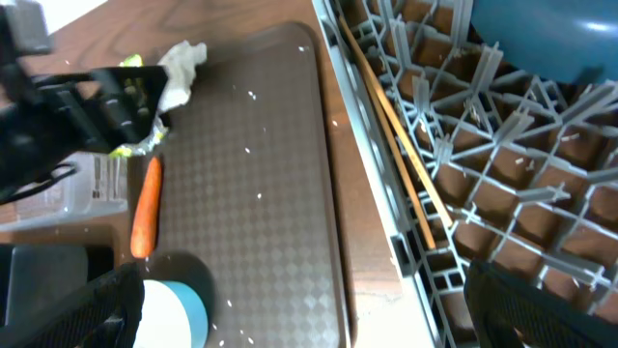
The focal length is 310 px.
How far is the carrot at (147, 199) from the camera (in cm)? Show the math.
True size ≈ 13.5 cm
Opposite edges: (141, 257), (153, 157)
Size in the image = √((153 - 141)² + (257 - 157)²) = 101 px
Distance = focal length · true size / size in the image = 310 · 13.5 / 101 = 41.4 cm
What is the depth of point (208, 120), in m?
0.423
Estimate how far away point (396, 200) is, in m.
0.257
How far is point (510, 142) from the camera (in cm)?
26.5
